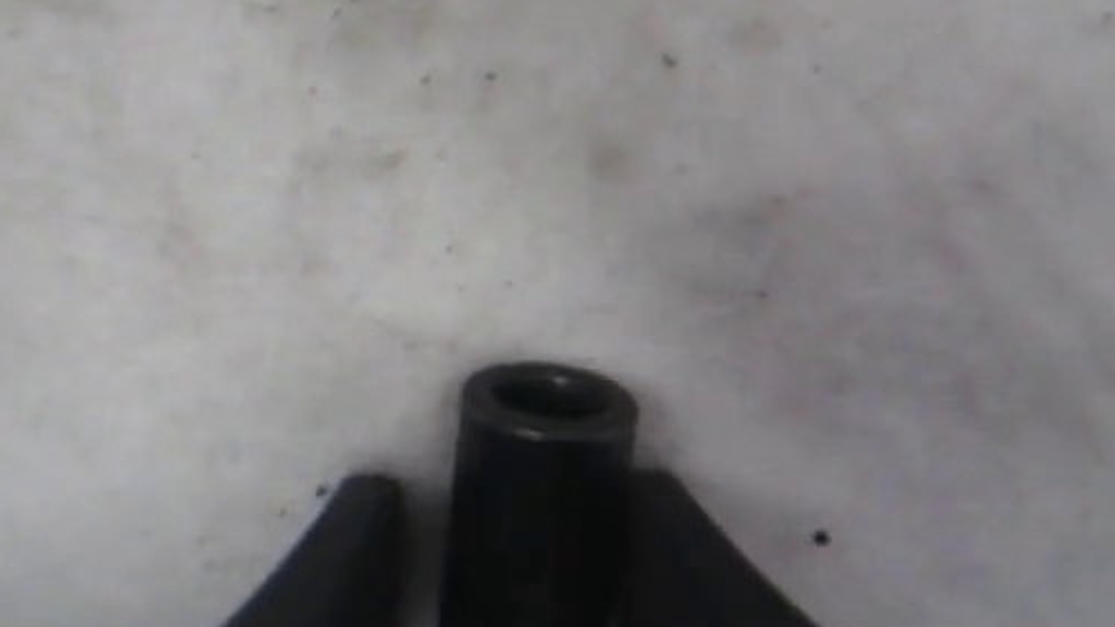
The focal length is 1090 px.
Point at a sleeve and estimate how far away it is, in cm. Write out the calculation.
Pixel: (535, 568)
Edge pixels: (446, 542), (625, 563)
Span in pixels = sqrt((625 - 446)^2 + (563 - 542)^2) = 180 px
True span: about 1.8 cm
Distance = focal length * true span / span in pixels = 1090 * 1.8 / 180 = 10.9 cm
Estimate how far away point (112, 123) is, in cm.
11.0
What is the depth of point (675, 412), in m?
0.118
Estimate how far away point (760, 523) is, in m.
0.121
